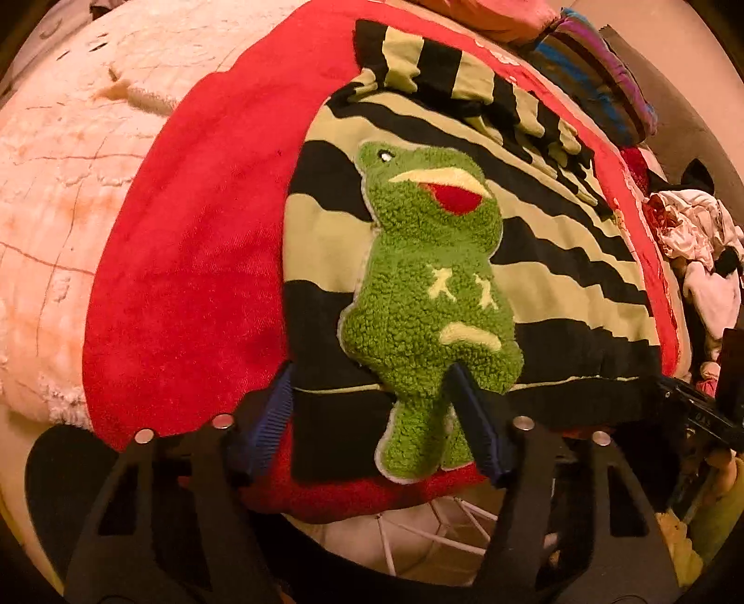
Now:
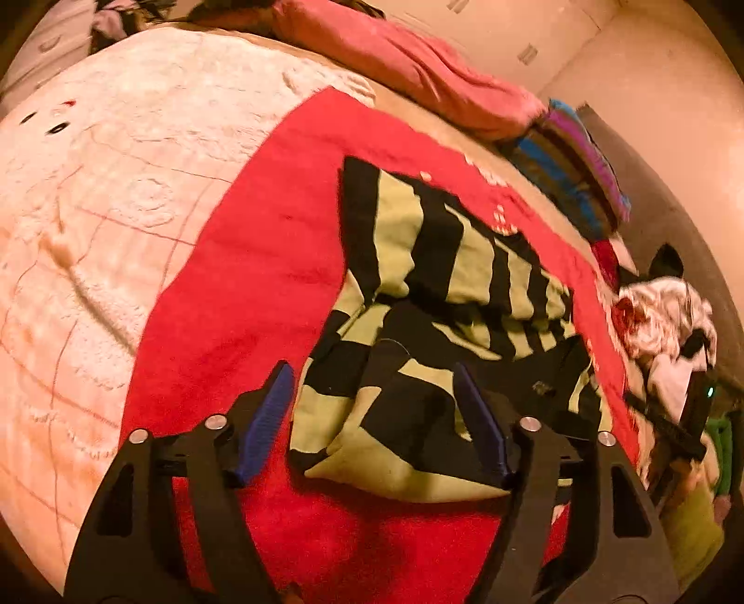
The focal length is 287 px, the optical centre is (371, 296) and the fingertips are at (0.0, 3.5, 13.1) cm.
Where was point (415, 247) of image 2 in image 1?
[419, 61]
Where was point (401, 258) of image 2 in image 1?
[408, 66]
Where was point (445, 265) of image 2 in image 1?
[449, 74]
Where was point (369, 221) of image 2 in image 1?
[378, 44]
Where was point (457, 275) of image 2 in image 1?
[461, 81]
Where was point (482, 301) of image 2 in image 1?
[487, 100]
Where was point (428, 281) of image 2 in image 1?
[433, 82]
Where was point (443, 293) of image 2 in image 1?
[448, 90]
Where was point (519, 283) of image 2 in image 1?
[527, 108]
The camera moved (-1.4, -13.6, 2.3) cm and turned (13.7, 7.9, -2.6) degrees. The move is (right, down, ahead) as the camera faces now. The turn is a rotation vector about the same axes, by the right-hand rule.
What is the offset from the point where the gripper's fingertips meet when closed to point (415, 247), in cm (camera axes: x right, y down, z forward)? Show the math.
Match in image 1: (419, 61)
Lens distortion: too large to triangulate
Estimated depth ≈ 25.1 cm
Right of the camera = (x − centre x) × depth ÷ focal length = (415 − 371) × 25.1 ÷ 287 = 3.8 cm
Down from the camera = (y − centre y) × depth ÷ focal length = (247 − 296) × 25.1 ÷ 287 = -4.3 cm
From the fingertips = (right, down, depth) − fingertips = (3.8, -4.3, 25.1) − (0.0, 3.5, 13.1) = (3.8, -7.8, 12.0) cm
Would the fingertips close on that exact spot? no
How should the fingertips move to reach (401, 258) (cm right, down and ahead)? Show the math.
Match in image 1: (408, 66)
Lens distortion: too large to triangulate
Estimated depth ≈ 24.0 cm
Right of the camera = (x − centre x) × depth ÷ focal length = (401 − 371) × 24.0 ÷ 287 = 2.5 cm
Down from the camera = (y − centre y) × depth ÷ focal length = (258 − 296) × 24.0 ÷ 287 = -3.2 cm
From the fingertips = (right, down, depth) − fingertips = (2.5, -3.2, 24.0) − (0.0, 3.5, 13.1) = (2.5, -6.7, 10.9) cm
Would the fingertips close on that exact spot? no
